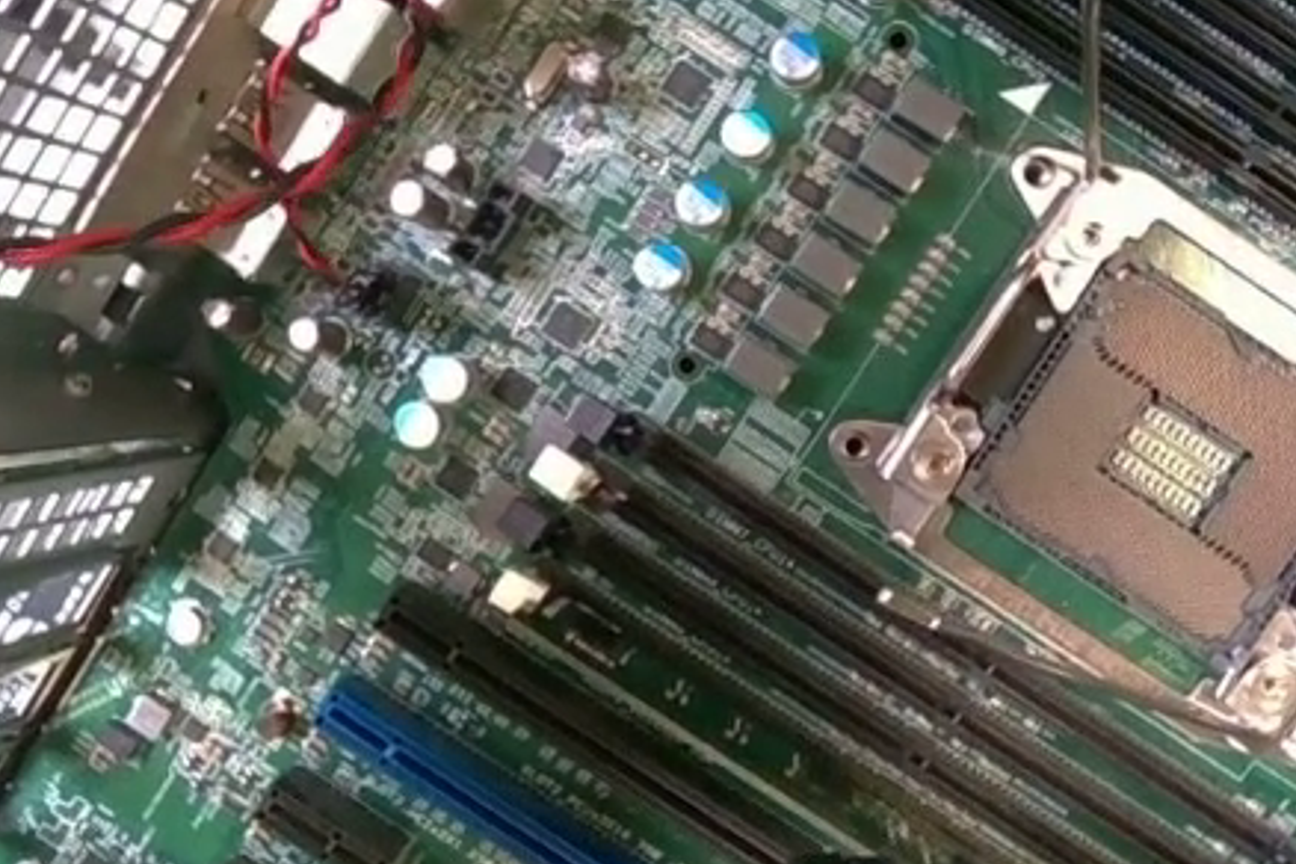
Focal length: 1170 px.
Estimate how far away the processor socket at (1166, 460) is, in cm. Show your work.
Real size ~ 4.9 cm
Opposite edges: (1091, 576), (1247, 339)
Size in pixels = sqrt((1247 - 1091)**2 + (576 - 339)**2) = 284 px
Distance = focal length * real size / size in pixels = 1170 * 4.9 / 284 = 20.2 cm
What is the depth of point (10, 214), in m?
0.158
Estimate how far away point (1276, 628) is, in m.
0.203
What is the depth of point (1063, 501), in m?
0.203
